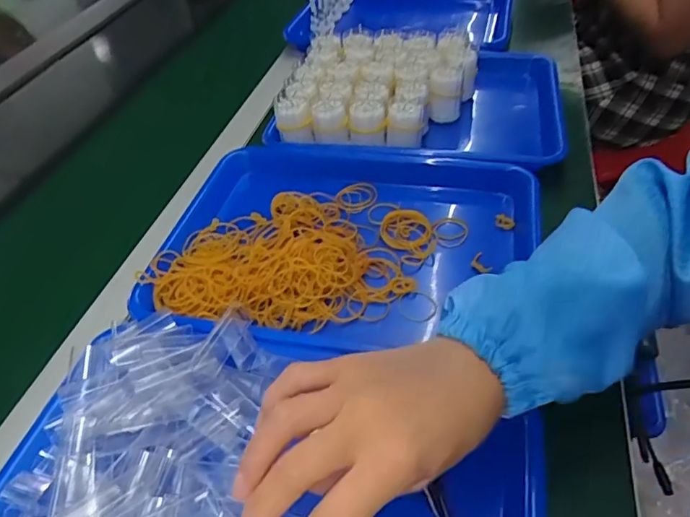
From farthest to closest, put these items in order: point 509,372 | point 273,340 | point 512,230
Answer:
1. point 512,230
2. point 273,340
3. point 509,372

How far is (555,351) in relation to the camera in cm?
27.0

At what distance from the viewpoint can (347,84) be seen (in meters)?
0.578

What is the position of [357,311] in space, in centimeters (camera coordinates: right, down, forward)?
(1.0, 4.4, 42.5)

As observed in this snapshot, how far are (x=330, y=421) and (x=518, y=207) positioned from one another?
0.320 metres

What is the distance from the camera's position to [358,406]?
0.260 meters

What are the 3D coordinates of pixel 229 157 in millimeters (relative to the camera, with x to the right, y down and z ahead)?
(-125, -109, 555)

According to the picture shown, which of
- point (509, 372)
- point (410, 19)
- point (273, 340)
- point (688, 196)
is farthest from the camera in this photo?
point (410, 19)

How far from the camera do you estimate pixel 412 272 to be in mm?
452

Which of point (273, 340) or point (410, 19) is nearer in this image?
point (273, 340)

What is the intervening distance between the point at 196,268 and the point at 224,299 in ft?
0.136

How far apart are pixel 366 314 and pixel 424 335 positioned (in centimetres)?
5.2

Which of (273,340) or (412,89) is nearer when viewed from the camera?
(273,340)

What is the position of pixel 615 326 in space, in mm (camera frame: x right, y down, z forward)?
(154, 38, 293)

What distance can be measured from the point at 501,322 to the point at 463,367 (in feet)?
0.105

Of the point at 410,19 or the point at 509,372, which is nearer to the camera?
the point at 509,372

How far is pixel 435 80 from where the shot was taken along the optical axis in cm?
58.6

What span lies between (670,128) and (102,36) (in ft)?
6.826

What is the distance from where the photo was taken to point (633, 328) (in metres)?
0.302

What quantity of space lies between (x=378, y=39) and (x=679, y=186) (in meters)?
0.451

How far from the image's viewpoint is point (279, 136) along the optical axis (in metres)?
0.576

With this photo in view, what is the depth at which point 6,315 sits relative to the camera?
0.953 m

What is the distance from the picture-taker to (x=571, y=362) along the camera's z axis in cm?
27.4
